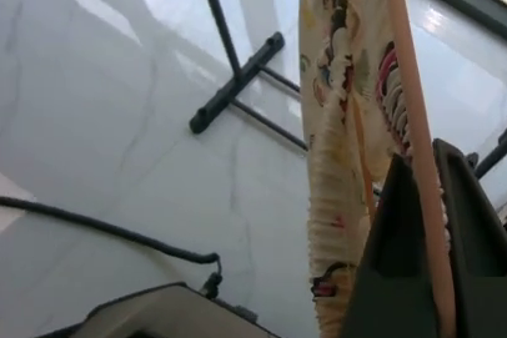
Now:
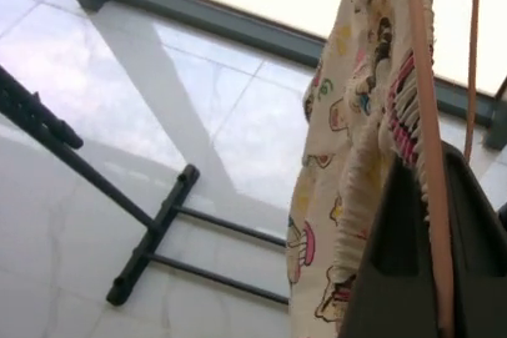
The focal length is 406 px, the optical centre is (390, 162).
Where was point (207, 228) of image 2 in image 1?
[283, 90]
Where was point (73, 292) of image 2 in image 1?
[161, 112]
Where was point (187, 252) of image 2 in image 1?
[262, 105]
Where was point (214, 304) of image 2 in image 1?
[277, 155]
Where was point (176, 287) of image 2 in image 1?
[248, 132]
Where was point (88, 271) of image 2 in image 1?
[176, 98]
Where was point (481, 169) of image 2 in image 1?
out of view
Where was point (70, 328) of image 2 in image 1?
[154, 141]
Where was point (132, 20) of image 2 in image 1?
out of view
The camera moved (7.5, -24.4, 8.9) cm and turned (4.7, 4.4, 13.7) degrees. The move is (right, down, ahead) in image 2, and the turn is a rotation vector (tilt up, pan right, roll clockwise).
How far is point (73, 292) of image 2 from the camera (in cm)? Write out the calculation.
Match in image 1: (161, 112)
Lens distortion: too large to triangulate
Depth ~ 115.6 cm
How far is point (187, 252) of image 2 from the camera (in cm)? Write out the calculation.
Match in image 1: (262, 105)
Lens distortion: small
Without the rotation = (262, 105) rotated by (-4.7, -4.4, -13.7) degrees = (222, 174)
Parallax in y = 174 - 252 = -78 px
Pixels from centre = 174 - 162 = 12 px
Depth = (focal length * move down - pixels from centre * move ahead) / parallax = (406 * (-24.4) - 12 * 8.9) / (-78) = (-9906.4 - 106.8) / (-78) = -10013.2 / (-78) = 128.4 cm
